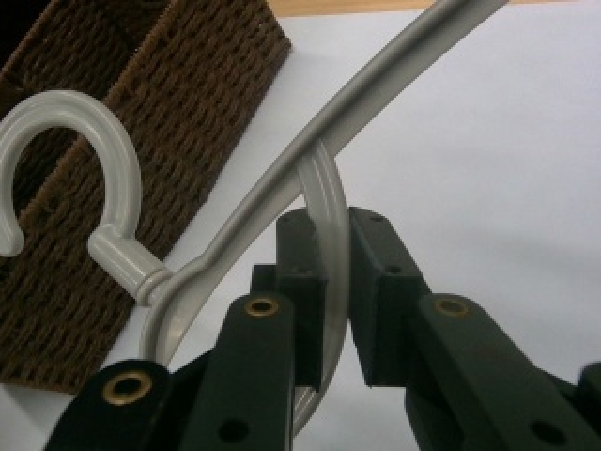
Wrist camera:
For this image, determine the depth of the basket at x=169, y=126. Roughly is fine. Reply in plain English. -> 32 centimetres from the camera.
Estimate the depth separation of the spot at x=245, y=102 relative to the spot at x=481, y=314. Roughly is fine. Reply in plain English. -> Just about 30 centimetres.
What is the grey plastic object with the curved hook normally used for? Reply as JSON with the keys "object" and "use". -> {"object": "clothes hanger", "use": "hanging up clothes"}
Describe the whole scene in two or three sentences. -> A dark robotic gripper holds part of a light grey plastic clothes hanger between its fingers. A brown woven basket sits at the upper left, partly behind the hanger's hook. Both are over a white surface, with a strip of wood-coloured surface at the top edge.
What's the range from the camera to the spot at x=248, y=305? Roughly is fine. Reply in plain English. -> 7 centimetres, roughly.
